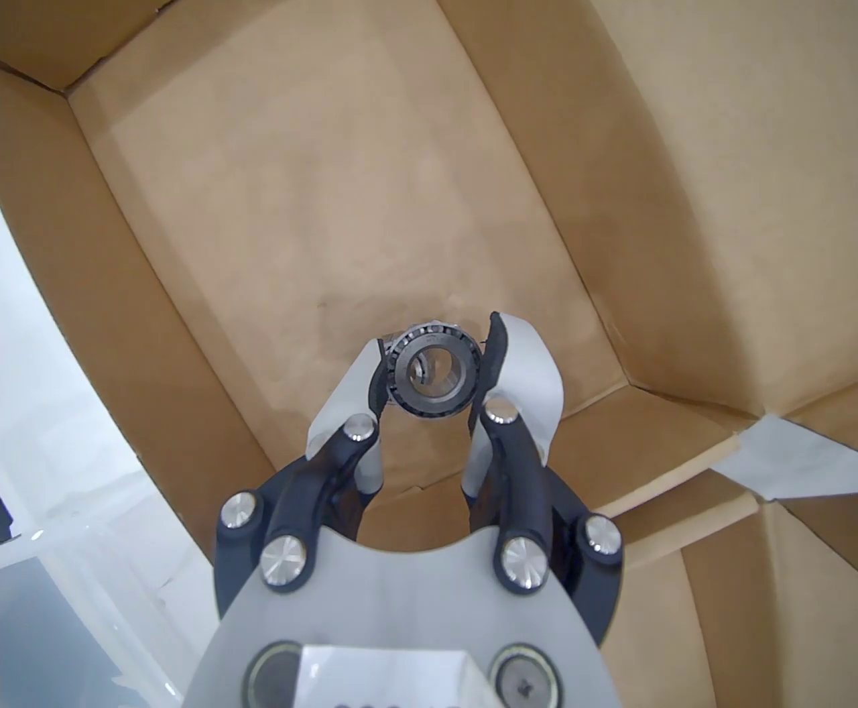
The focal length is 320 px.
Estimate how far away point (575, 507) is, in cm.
7.4
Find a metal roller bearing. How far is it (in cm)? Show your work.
Location: (415, 369)
Edge pixels: (431, 322), (437, 417)
Apparent span = sqrt((437 - 431)**2 + (417 - 322)**2) = 95 px
Actual span ~ 3.8 cm
Depth = focal length * actual span / apparent span = 320 * 3.8 / 95 = 12.8 cm
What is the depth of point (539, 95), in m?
0.121
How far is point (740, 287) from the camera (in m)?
0.095
